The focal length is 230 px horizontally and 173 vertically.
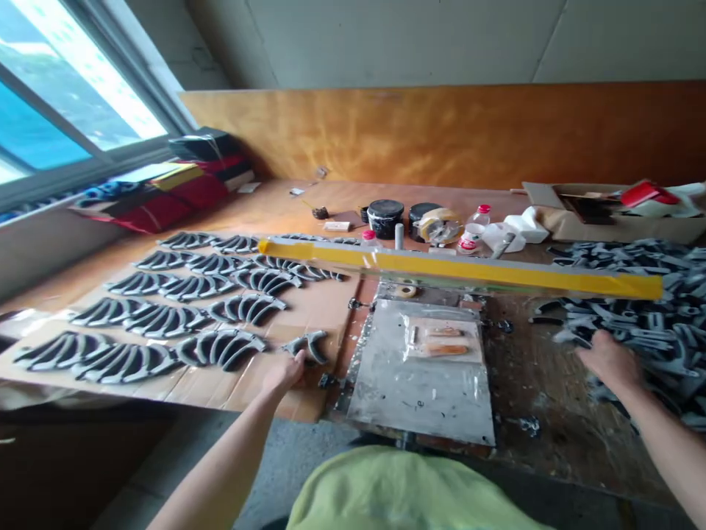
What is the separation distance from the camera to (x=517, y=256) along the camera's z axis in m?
0.706

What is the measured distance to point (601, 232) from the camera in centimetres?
58.2

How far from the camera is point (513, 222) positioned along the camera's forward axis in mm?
753

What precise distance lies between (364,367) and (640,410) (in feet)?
1.344

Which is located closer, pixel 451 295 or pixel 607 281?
pixel 607 281

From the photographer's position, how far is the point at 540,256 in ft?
2.236

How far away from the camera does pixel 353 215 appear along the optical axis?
100.9 cm

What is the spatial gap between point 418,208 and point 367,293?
399 millimetres

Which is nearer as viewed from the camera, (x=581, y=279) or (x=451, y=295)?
(x=581, y=279)

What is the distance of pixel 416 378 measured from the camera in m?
0.422

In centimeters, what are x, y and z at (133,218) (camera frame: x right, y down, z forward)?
(-79.1, -22.9, 94.8)

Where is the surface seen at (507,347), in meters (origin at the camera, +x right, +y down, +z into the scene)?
(0.357, 0.251, 0.490)

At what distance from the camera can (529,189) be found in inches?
26.77

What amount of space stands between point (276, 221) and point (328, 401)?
0.866 meters

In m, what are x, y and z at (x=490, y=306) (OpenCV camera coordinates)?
(0.377, 0.150, 0.585)

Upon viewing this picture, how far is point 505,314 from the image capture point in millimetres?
552

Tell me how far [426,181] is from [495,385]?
1104mm

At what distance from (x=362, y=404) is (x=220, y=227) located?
963 mm

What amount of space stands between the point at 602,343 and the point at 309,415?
0.566 metres

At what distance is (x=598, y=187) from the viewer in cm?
66.0
